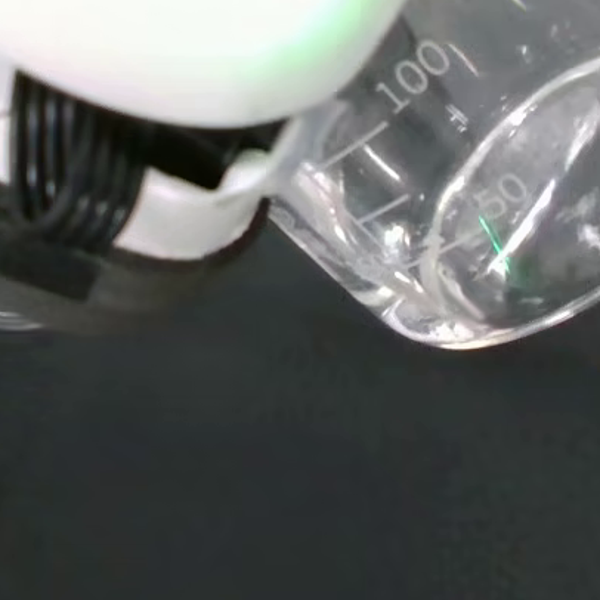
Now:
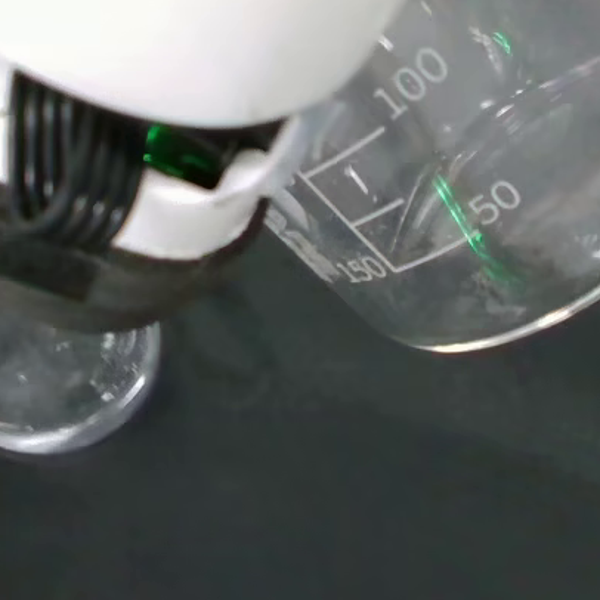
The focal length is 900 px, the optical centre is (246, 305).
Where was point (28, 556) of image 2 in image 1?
[3, 430]
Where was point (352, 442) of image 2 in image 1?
[331, 319]
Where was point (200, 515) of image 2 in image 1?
[180, 389]
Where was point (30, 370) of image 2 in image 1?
hidden
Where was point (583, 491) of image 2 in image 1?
[552, 365]
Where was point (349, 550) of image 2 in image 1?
[329, 422]
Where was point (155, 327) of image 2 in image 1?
hidden
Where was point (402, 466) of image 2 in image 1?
[380, 342]
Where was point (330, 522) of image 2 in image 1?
[310, 395]
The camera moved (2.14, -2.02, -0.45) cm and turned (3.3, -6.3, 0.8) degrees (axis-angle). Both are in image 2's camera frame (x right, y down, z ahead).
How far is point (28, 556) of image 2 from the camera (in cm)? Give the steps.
Match in image 1: (3, 430)
Lens distortion: small
Corrected for the turn = (3, 430) rotated by (-3.3, 6.3, -0.8) degrees = (107, 483)
Disparity in x = 107 - 28 = 79 px
Pixels from centre = 107 - 246 = -139 px
Depth = (focal length * move right - pixels from centre * move ahead) / disparity = (900 * 2.14 - (-139) * (-0.45)) / 79 = (1926 - 62.55) / 79 = 1863.45 / 79 = 23.6 cm
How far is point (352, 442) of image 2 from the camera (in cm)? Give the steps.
Match in image 1: (331, 319)
Lens distortion: small
Corrected for the turn = (331, 319) rotated by (-3.3, 6.3, -0.8) degrees = (433, 370)
Disparity in x = 433 - 352 = 81 px
Pixels from centre = 433 - 246 = 187 px
Depth = (focal length * move right - pixels from centre * move ahead) / disparity = (900 * 2.14 - 187 * (-0.45)) / 81 = (1926 - (-84.15)) / 81 = 2010.15 / 81 = 24.8 cm
